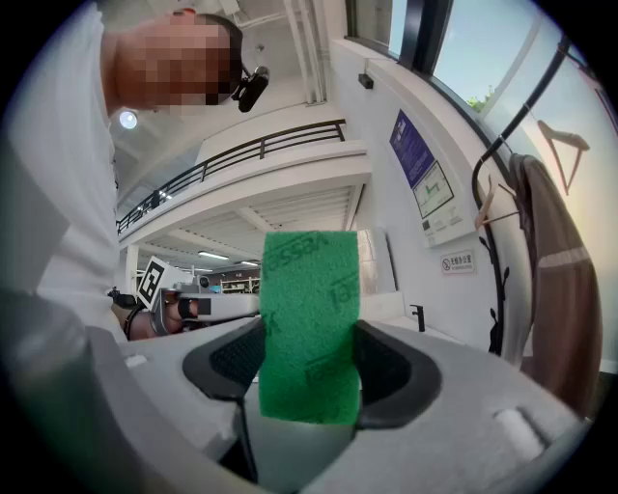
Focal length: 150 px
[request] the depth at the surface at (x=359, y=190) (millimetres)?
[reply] 2152 mm
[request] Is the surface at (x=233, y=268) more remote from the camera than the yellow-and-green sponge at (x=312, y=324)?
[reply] yes
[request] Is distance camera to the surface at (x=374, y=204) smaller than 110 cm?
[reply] no
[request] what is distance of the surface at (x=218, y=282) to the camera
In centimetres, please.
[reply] 650.4 cm
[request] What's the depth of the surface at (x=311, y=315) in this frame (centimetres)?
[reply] 8.9 cm
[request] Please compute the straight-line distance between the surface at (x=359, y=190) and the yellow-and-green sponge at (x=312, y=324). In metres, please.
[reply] 2.396 m
